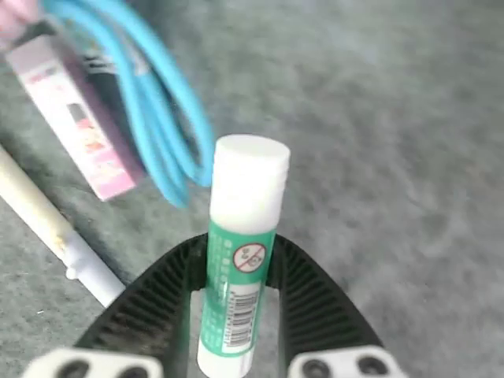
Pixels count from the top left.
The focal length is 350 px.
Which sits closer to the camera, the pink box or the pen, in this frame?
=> The pink box.
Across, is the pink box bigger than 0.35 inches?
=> Yes.
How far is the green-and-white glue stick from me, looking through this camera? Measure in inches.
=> Roughly 4 inches.
